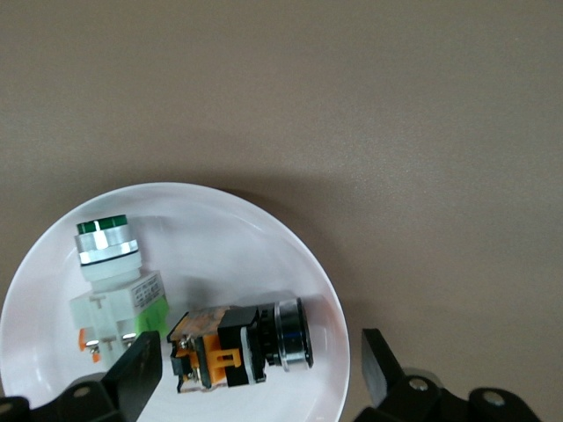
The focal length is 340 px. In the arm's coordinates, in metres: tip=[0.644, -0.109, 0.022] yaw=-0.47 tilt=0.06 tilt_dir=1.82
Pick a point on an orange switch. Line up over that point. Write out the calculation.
Orange switch: at (239, 345)
Spot straight below the gripper: (261, 336)
Offset right in the image ≈ -0.009 m
Offset up in the image ≈ -0.004 m
Image right, in the arm's axes = (cos(yaw), sin(yaw)) = (cos(-0.47), sin(-0.47)) = (0.892, -0.453)
Image up, in the arm's axes = (-sin(yaw), cos(yaw)) = (0.453, 0.892)
Move = offset right × image right + offset up × image up = -0.009 × (0.892, -0.453) + (-0.004) × (0.453, 0.892) = (-0.010, 0.001) m
Goal = tip + move = (0.644, -0.109) + (-0.010, 0.001) = (0.634, -0.108) m
Distance to move = √((-0.010)² + 0.001²) = 0.010 m
Lined up before the move (within 0.02 m)? 0.010 < 0.02, so yes
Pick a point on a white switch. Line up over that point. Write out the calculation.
White switch: at (113, 280)
Spot straight below the gripper: (261, 336)
Offset right in the image ≈ -0.072 m
Offset up in the image ≈ 0.027 m
Image right, in the arm's axes = (cos(yaw), sin(yaw)) = (cos(-0.47), sin(-0.47)) = (0.892, -0.453)
Image up, in the arm's axes = (-sin(yaw), cos(yaw)) = (0.453, 0.892)
Move = offset right × image right + offset up × image up = -0.072 × (0.892, -0.453) + 0.027 × (0.453, 0.892) = (-0.052, 0.057) m
Goal = tip + move = (0.644, -0.109) + (-0.052, 0.057) = (0.592, -0.052) m
Distance to move = √((-0.052)² + 0.057²) = 0.077 m
Lined up before the move (within 0.02 m)? 0.077 ≥ 0.02, so no
